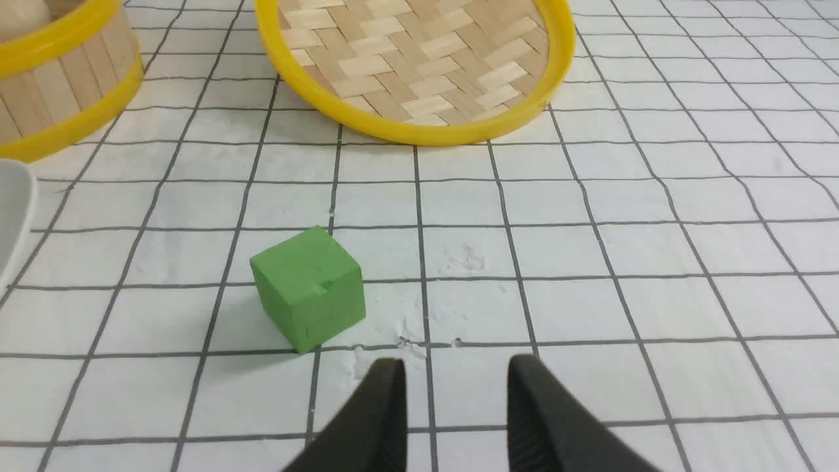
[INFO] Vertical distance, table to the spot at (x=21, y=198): 2.1cm
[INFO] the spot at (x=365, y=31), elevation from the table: 3.0cm
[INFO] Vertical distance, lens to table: 21.1cm
